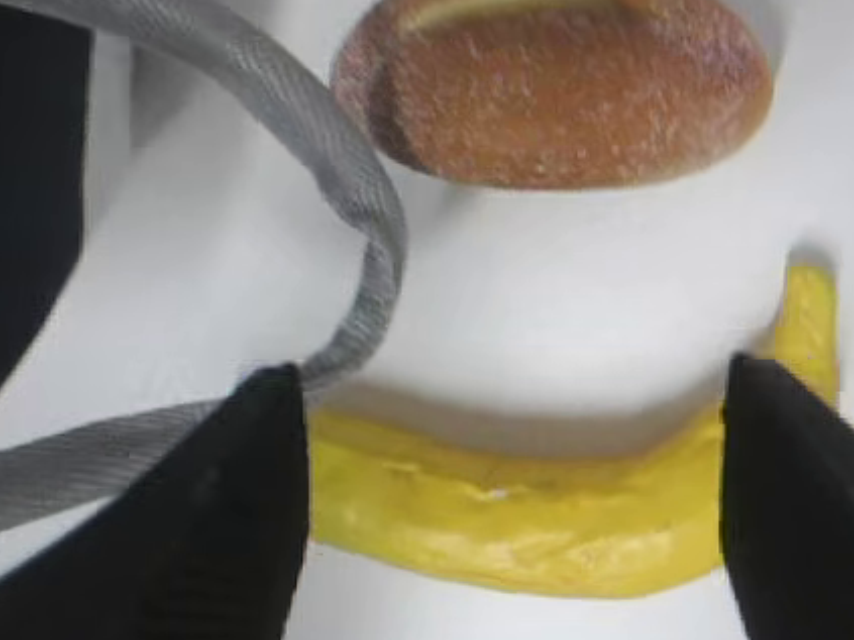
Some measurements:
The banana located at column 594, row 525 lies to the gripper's right.
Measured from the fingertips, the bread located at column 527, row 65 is 13.3 cm away.
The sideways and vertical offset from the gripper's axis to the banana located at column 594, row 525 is 2.4 cm right and 11.4 cm down.
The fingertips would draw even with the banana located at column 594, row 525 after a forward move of 11.3 cm.
